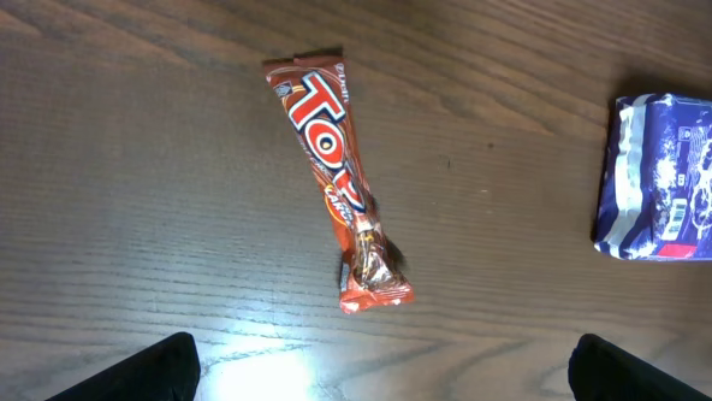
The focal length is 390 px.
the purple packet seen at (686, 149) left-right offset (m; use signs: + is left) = -0.233
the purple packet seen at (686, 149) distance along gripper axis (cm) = 22.0
